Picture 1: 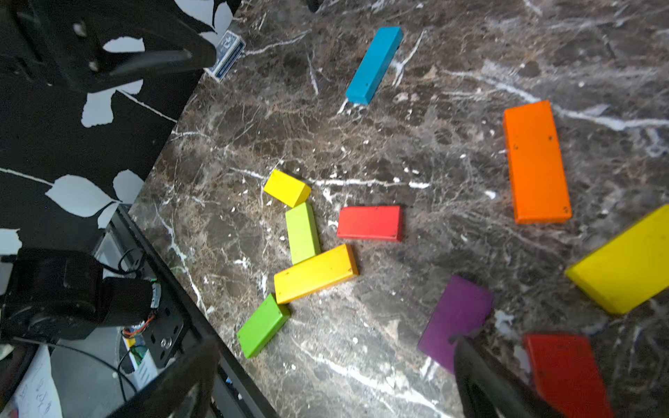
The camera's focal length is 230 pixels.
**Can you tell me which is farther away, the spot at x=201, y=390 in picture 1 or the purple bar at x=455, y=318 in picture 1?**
The purple bar at x=455, y=318 in picture 1.

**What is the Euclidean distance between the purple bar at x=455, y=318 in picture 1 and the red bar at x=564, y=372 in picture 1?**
5.9 centimetres.

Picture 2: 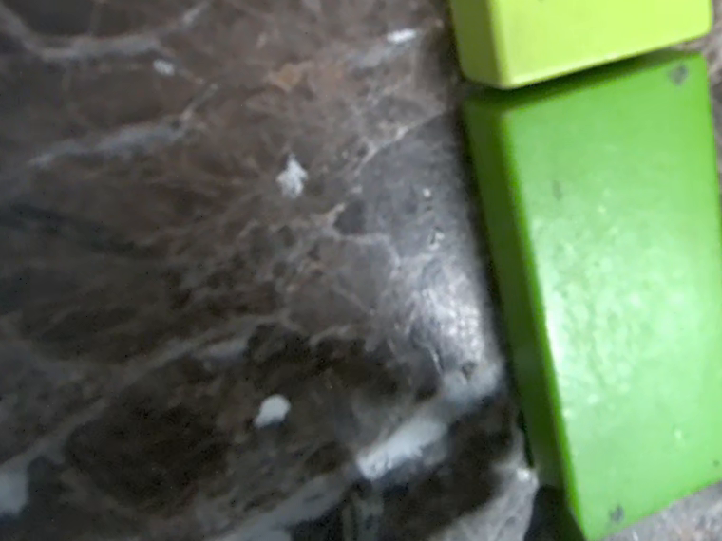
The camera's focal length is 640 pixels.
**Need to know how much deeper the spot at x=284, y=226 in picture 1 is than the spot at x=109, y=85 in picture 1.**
14.8 centimetres.

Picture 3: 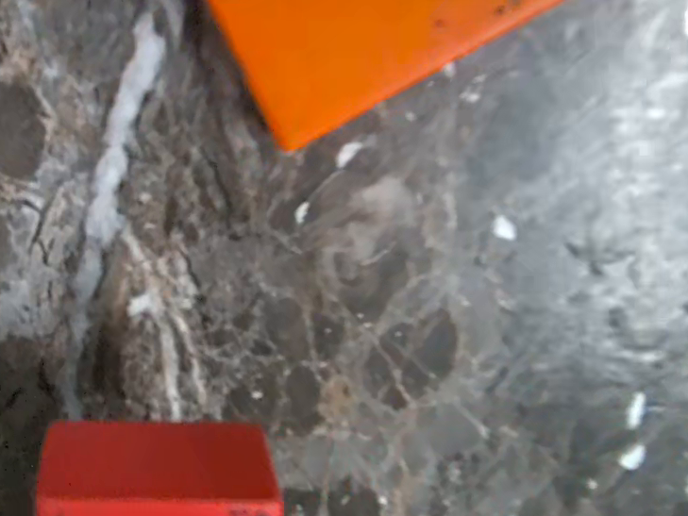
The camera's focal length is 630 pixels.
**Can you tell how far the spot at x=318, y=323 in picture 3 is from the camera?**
12.3 centimetres.

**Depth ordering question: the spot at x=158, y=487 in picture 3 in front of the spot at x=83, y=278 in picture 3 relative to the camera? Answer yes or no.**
Yes.

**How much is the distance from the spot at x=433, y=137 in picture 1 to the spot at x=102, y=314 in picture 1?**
43.9 centimetres.

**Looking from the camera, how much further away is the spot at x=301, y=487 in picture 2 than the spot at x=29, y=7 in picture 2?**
2.7 centimetres.

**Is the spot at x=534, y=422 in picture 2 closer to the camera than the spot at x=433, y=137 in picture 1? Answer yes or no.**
Yes.

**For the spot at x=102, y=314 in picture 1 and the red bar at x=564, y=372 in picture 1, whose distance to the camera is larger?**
The spot at x=102, y=314 in picture 1.

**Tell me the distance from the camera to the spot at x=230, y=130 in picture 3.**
10.9 centimetres.

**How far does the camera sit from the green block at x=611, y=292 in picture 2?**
8.3 centimetres.

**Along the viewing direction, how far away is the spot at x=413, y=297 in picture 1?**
20.0 centimetres.

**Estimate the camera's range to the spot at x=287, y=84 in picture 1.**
36.9 centimetres.

